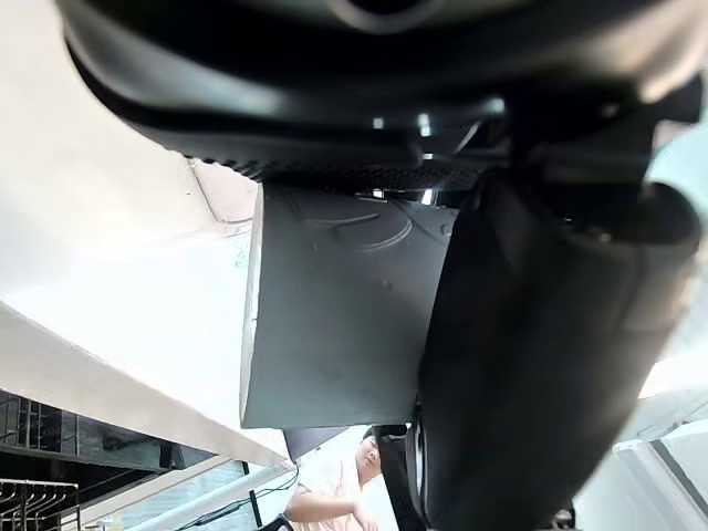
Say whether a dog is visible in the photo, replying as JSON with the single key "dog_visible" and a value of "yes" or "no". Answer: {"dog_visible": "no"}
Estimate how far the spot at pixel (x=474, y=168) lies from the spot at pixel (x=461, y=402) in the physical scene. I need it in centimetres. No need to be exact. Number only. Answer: 4
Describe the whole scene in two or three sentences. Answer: Dark equipment fills the top and right of the view, with a flat grey panel-like object in the middle. Behind it is a bright, washed-out room with large pale surfaces and a dark rack at the lower left. A person in a light-coloured top is partly visible at the bottom.
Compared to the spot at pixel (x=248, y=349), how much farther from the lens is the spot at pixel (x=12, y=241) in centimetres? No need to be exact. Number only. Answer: 8
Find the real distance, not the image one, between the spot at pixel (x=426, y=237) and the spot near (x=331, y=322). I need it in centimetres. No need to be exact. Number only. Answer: 3
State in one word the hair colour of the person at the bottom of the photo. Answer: Black
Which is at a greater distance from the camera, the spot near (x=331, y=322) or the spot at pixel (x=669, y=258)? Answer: spot near (x=331, y=322)
